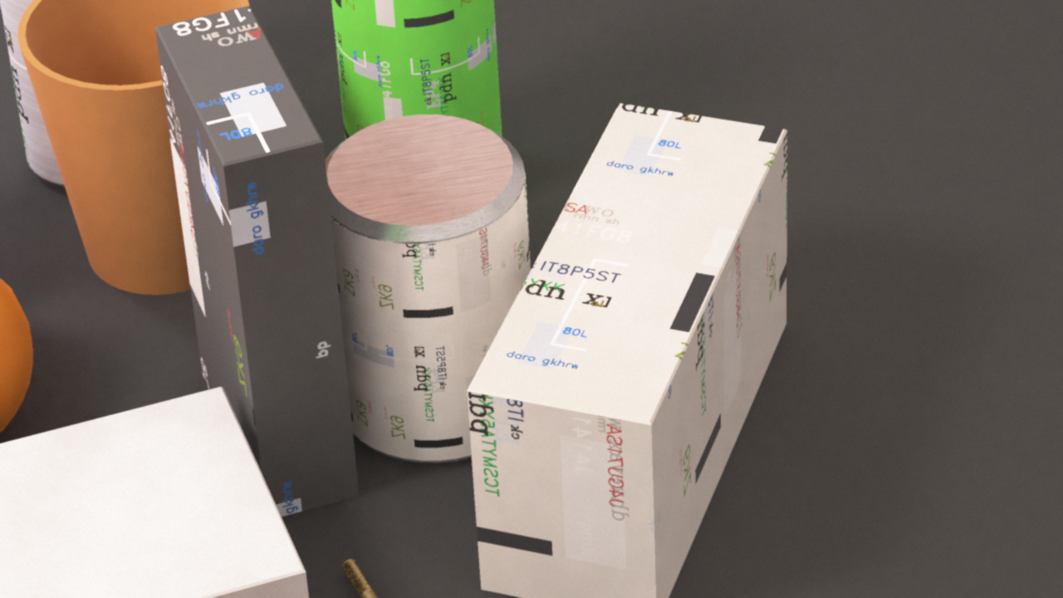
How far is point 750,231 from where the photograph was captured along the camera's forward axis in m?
1.197

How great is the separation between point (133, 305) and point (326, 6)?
0.215 metres

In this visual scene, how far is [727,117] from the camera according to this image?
1393 mm

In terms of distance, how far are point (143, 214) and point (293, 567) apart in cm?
21.5

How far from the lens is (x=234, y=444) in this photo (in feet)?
3.847

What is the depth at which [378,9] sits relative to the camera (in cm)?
127.8

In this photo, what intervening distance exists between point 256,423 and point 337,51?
0.196m

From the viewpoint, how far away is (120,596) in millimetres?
1115

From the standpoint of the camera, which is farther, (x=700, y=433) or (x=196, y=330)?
(x=196, y=330)

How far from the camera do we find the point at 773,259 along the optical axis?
4.079 ft

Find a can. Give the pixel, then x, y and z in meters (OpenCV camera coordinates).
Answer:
[423,274], at (-0.037, -0.009, 1.172)

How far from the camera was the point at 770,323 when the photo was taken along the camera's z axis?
1.257 metres

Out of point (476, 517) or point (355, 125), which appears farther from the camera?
point (355, 125)

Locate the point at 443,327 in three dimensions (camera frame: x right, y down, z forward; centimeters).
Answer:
(-3.1, 1.0, 118.8)

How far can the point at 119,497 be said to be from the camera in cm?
115.4

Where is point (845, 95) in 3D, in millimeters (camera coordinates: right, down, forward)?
(131, -85, 1402)

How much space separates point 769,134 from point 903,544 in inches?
6.21

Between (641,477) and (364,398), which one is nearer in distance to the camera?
(641,477)
